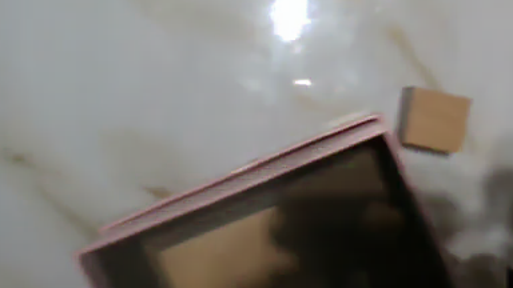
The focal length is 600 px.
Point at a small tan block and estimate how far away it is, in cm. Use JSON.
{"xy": [434, 114], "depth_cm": 30.3}
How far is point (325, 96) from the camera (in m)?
0.326
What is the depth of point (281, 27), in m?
0.321
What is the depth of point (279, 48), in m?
0.322
